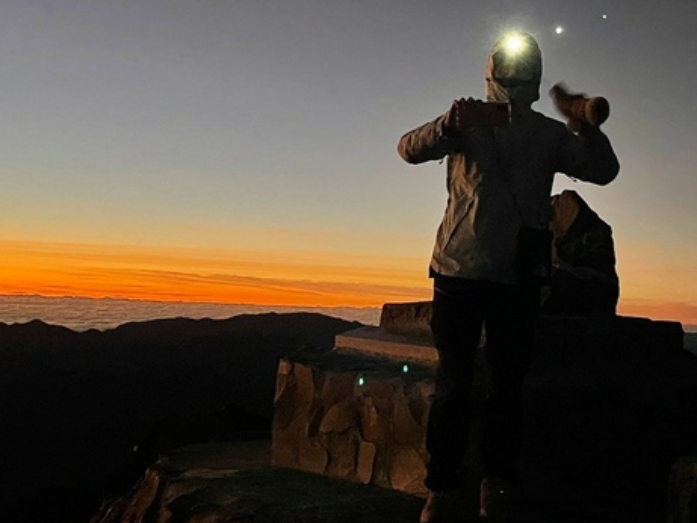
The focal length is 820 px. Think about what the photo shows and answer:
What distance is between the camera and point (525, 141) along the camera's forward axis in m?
4.08

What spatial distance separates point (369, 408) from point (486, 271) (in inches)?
80.6

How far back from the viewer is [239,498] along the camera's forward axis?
5.28 meters

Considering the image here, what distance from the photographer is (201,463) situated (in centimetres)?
668

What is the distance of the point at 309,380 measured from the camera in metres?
6.25

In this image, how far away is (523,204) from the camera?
4.06 meters

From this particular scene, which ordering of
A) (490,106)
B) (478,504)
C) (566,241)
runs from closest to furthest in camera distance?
(490,106), (478,504), (566,241)

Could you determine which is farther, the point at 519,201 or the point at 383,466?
the point at 383,466

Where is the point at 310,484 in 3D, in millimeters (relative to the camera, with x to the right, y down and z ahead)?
(-240, 1489, 5674)

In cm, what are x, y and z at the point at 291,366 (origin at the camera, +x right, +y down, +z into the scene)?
(-43, 81, 648)

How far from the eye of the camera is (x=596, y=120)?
186 inches

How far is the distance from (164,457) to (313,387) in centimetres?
182

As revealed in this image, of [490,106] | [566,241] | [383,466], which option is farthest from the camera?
[566,241]

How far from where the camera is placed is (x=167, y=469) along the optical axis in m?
6.57

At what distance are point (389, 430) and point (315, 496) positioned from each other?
2.09ft

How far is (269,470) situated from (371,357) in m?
1.10

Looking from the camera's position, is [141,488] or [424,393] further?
[141,488]

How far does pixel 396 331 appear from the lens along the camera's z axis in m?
6.77

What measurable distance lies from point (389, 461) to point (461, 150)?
7.66 feet

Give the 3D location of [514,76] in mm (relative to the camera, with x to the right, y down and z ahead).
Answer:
(849, -942, 4073)

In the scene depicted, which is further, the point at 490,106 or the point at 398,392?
the point at 398,392

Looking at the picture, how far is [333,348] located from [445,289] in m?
2.98

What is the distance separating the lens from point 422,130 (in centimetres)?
407
